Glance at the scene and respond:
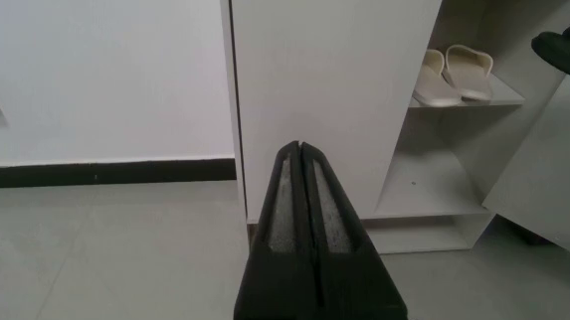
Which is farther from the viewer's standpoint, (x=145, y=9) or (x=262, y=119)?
(x=145, y=9)

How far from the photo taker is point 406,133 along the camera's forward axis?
94.5 centimetres

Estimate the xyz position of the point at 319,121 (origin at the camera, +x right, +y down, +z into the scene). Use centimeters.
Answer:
(5.7, -6.3, 54.5)

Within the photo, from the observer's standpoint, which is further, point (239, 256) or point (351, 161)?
point (239, 256)

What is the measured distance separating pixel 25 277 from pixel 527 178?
3.790 feet

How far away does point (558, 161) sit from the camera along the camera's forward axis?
2.035 ft

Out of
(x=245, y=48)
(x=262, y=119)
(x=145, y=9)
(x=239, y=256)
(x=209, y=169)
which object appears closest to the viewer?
(x=245, y=48)

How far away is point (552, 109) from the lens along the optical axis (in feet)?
1.934

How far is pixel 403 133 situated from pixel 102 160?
0.870 meters

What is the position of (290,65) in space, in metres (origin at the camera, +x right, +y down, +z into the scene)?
(0.008, -0.137, 0.475)

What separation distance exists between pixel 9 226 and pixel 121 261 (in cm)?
36.5

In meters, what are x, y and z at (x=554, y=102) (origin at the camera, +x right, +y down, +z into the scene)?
(0.473, -0.100, 0.586)

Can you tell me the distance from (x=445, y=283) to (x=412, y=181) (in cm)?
26.2

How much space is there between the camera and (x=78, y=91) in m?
0.795

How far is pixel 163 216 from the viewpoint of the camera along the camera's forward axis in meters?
0.902

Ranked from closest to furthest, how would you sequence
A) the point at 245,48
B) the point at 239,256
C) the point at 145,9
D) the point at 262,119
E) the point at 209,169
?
the point at 245,48 < the point at 262,119 < the point at 145,9 < the point at 239,256 < the point at 209,169

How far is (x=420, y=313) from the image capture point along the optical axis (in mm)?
746

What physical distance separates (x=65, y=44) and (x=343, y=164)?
0.677m

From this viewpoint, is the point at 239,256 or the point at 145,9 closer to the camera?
the point at 145,9

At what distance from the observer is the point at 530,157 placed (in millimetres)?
643

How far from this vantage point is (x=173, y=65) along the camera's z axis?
775 mm

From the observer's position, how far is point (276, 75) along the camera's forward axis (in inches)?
18.96

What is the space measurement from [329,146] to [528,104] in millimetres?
412
